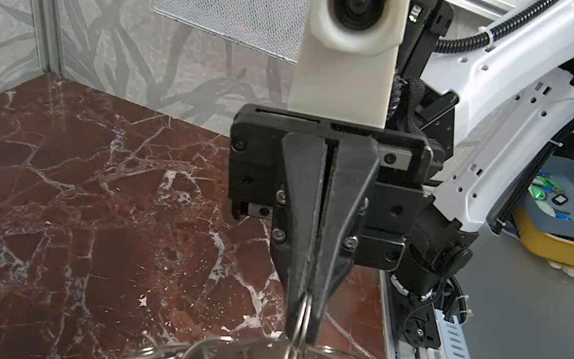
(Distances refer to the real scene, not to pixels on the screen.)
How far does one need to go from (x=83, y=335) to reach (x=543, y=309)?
0.715 metres

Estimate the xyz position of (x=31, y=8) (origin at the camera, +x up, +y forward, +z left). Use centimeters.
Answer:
(30.7, 70.7, 49.3)

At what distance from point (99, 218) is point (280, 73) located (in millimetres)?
435

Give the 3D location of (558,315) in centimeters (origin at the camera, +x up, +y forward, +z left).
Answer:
(-23.1, 58.7, -49.2)

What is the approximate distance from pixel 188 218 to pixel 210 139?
0.232m

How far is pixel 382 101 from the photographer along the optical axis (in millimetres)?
166

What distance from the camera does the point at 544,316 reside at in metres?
0.574

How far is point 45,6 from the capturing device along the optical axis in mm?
712

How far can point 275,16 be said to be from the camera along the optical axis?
0.669 meters

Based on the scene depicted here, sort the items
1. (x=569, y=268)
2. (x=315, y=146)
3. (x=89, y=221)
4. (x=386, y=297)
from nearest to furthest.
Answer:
(x=315, y=146) < (x=89, y=221) < (x=386, y=297) < (x=569, y=268)

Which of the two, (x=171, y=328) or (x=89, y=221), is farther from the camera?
(x=89, y=221)

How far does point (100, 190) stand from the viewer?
0.521 m

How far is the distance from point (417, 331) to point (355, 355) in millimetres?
104

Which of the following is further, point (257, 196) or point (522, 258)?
point (522, 258)

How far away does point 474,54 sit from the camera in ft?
0.984

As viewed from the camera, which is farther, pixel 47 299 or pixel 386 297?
pixel 386 297

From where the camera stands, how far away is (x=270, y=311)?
1.441 feet

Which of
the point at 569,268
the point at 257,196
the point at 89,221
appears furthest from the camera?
the point at 569,268

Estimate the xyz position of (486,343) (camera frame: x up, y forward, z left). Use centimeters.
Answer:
(-23.2, 49.2, -30.0)

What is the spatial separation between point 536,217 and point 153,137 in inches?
30.48

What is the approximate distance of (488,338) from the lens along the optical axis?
49.9 cm

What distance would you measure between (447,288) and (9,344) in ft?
1.899

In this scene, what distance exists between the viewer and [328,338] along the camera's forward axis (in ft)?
1.411
